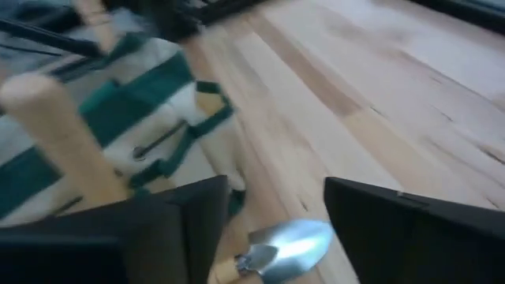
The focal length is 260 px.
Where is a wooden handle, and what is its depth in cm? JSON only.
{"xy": [64, 134], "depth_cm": 11.0}
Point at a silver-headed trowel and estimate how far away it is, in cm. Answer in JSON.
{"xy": [291, 244], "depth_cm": 20.5}
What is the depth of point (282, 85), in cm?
34.8
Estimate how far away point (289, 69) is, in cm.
37.0
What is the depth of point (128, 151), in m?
0.134
